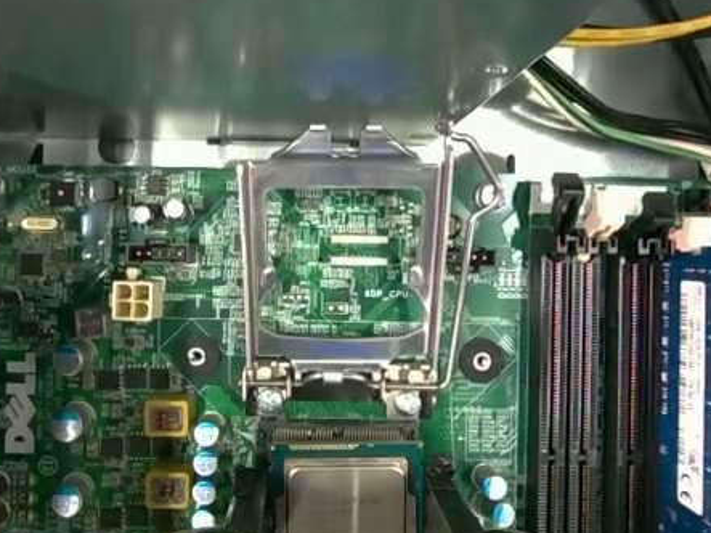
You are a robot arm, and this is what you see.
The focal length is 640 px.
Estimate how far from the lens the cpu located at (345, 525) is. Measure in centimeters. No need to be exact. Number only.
15
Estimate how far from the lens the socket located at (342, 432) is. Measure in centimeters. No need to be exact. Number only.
16
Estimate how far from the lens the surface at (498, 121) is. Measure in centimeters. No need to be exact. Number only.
18
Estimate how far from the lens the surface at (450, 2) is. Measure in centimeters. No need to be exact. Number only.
7
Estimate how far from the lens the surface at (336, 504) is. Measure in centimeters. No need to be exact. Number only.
15
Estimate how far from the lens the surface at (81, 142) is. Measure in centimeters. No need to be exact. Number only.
17
